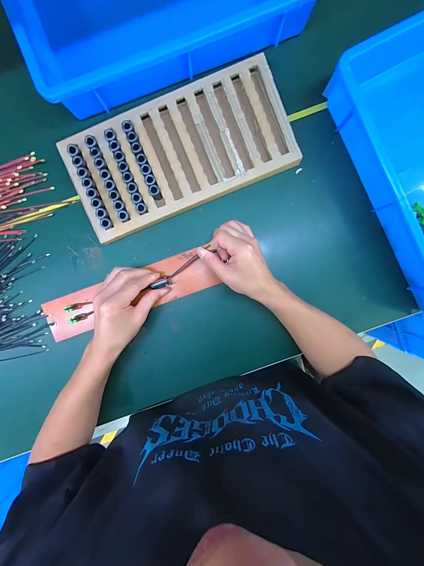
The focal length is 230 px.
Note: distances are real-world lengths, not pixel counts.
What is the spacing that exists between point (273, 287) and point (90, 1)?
0.577 metres

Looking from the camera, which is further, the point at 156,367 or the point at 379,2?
the point at 379,2

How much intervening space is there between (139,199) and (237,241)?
17.5 cm

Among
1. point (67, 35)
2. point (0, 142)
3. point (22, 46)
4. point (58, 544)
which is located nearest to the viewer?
point (58, 544)

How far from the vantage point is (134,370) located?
1.319ft

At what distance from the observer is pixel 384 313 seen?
0.397m

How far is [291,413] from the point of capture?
28.8 centimetres

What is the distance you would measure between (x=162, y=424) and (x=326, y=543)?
21.3 centimetres

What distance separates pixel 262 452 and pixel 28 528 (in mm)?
274

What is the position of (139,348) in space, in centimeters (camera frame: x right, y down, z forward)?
(-12.9, 11.7, 40.4)

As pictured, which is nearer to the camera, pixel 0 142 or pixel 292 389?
pixel 292 389

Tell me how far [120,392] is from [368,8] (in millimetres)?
1085

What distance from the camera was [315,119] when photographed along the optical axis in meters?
0.387

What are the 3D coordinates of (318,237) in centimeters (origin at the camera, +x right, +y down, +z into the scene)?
(19.2, -8.1, 40.6)

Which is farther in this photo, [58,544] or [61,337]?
[61,337]

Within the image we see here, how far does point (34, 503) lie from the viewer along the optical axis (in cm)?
27.7

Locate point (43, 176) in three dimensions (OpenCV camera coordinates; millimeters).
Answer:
(-292, -184, 392)

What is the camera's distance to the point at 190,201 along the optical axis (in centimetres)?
37.4

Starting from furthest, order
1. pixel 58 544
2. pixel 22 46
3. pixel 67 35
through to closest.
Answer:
pixel 67 35 > pixel 22 46 > pixel 58 544

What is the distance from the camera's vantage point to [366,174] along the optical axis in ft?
1.199

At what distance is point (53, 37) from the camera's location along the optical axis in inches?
14.80

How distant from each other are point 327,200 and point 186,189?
24.5cm

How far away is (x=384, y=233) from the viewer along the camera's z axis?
0.389m
